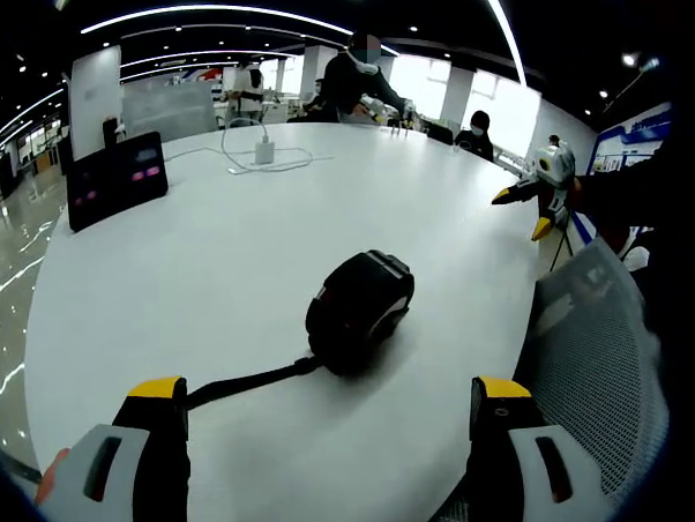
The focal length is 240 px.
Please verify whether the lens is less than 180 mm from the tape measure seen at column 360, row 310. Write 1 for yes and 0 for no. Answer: 1
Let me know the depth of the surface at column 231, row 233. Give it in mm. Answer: roughly 306 mm
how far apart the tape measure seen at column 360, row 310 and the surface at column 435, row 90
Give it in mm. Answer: roughly 6093 mm
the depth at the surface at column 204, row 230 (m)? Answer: roughly 0.302 m
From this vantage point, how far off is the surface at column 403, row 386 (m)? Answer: roughly 0.186 m
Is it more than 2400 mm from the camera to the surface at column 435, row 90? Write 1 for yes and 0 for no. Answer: 1
